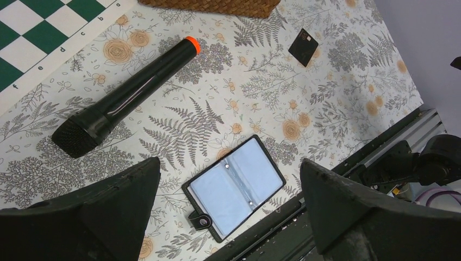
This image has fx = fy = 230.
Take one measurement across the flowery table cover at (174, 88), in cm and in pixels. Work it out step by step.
Real span ≈ 39.5 cm
Endpoints: (122, 16), (267, 214)
Apparent span = √((267 − 122)² + (214 − 16)²) = 245 px
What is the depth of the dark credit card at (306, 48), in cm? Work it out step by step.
Real span ≈ 5.2 cm
Endpoints: (294, 41), (313, 53)
Apparent span = √((313 − 294)² + (53 − 41)²) = 22 px
Distance from the camera = focal length × real span / apparent span = 230 × 5.2 / 22 = 54.4 cm
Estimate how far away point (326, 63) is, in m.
0.533
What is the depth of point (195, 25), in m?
0.413
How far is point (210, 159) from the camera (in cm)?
37.2
